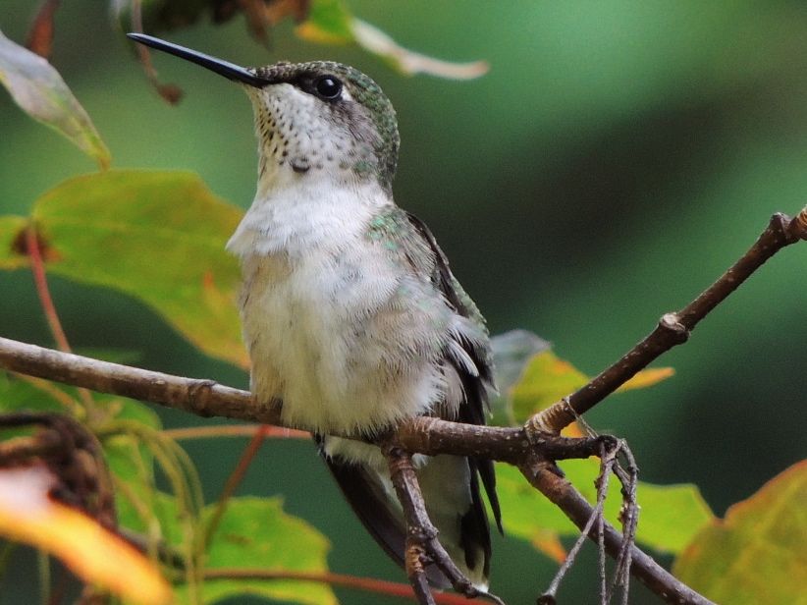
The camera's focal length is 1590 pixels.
the ruby-throated hummingbird seen at <357, 302> z distance from camera - 184 millimeters
depth of the green leaf seen at <151, 247> - 195 millimeters
the point at <37, 239> z distance from camera - 191 millimeters
deeper object, the point at <412, 265> vs the point at <86, 378> - The point at <412, 265>
camera range to the point at <305, 365> - 184 millimeters
point-to-point distance the point at <37, 239>–the ruby-throated hummingbird seen at <357, 302> - 40 millimeters
